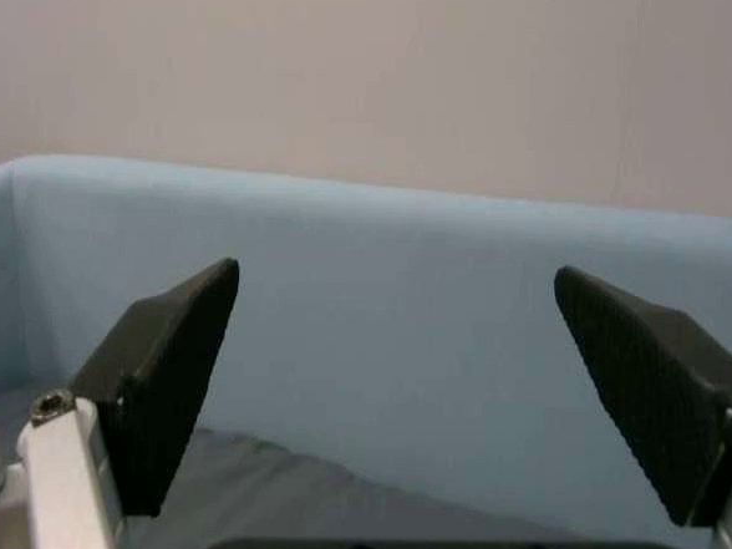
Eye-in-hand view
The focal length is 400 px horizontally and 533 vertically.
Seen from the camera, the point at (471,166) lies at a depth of 66.9 cm.
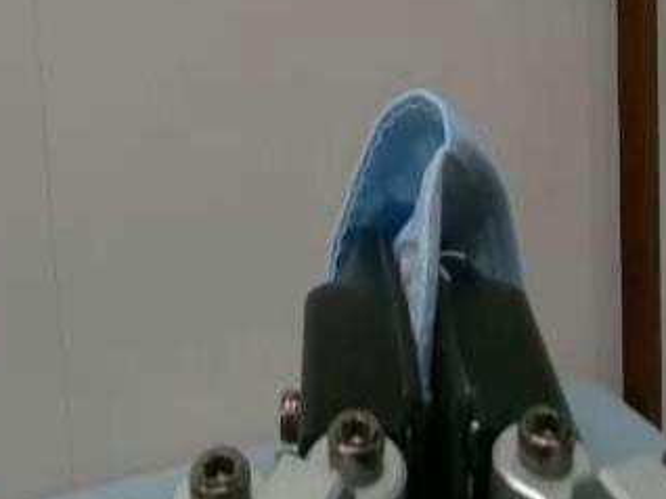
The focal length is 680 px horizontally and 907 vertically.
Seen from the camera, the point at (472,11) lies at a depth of 81.1 cm.
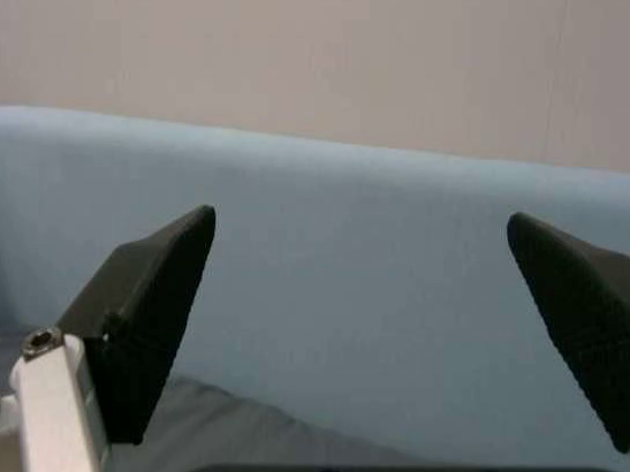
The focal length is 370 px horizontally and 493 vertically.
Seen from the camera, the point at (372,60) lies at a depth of 63.8 cm.
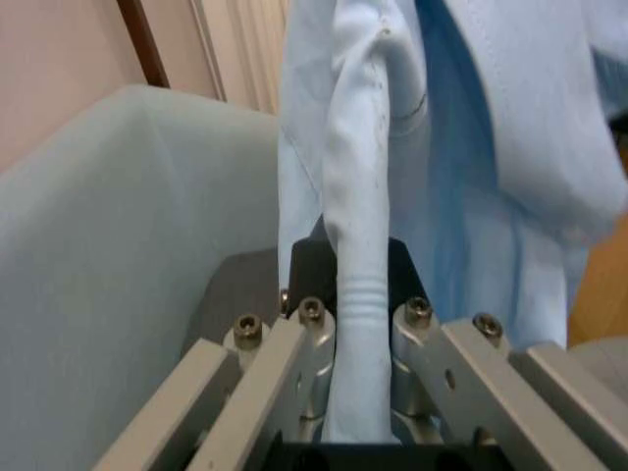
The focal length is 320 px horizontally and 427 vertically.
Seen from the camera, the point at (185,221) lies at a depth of 81.1 cm.
